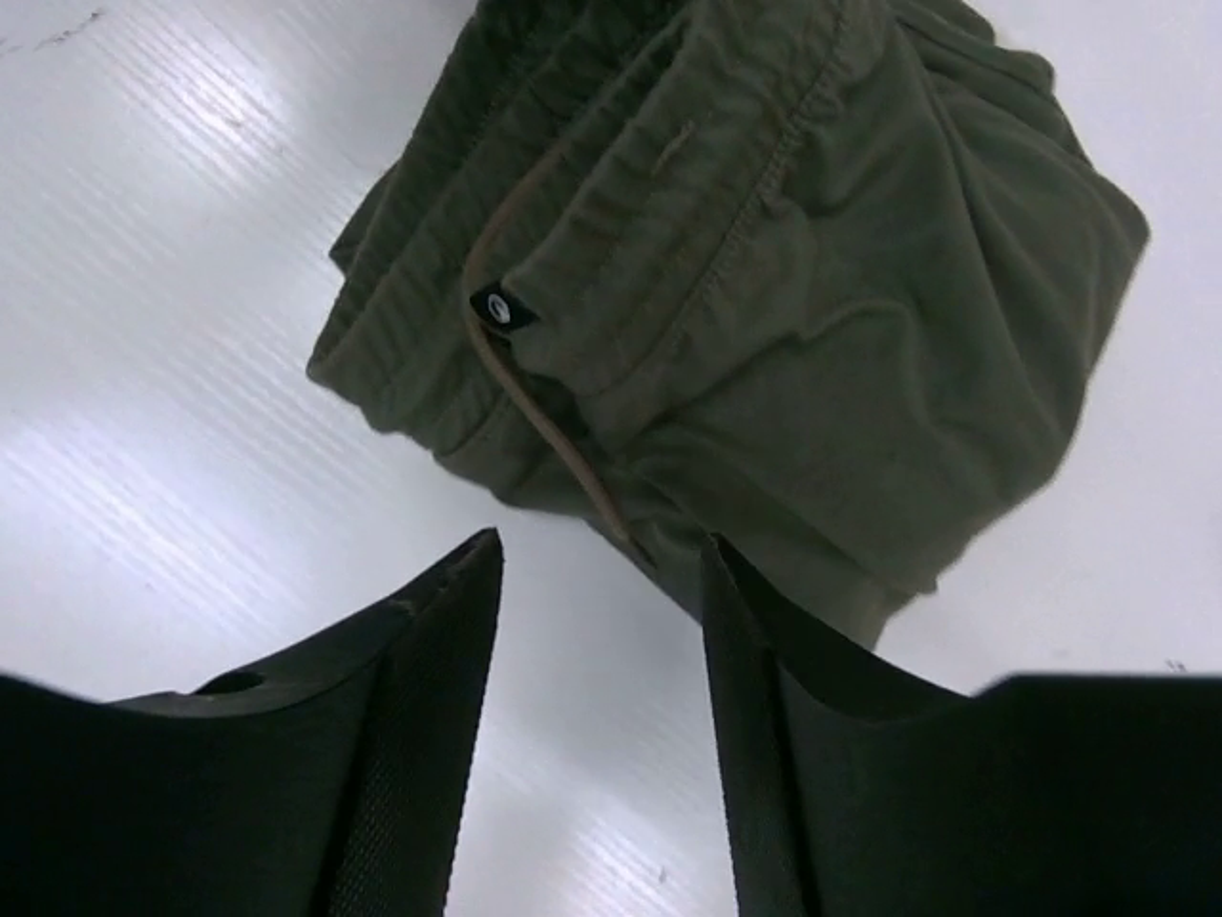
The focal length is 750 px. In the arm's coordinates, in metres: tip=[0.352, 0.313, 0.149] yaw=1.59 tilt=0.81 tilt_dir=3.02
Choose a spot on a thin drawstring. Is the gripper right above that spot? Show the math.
Thin drawstring: pixel (545, 421)
Spot straight below the gripper: (567, 488)
Error right in the image ≈ -0.008 m
Error up in the image ≈ 0.022 m
Image right, in the arm's axes = (cos(yaw), sin(yaw)) = (cos(1.59), sin(1.59)) = (-0.019, 1.000)
Image up, in the arm's axes = (-sin(yaw), cos(yaw)) = (-1.000, -0.019)
Move = error right × image right + error up × image up = -0.008 × (-0.019, 1.000) + 0.022 × (-1.000, -0.019) = (-0.022, -0.008) m
New position = tip + move = (0.352, 0.313) + (-0.022, -0.008) = (0.330, 0.305) m
Length of the move = √((-0.022)² + (-0.008)²) = 0.023 m
Lined up (within 0.02 m)? 0.023 ≥ 0.02, so no
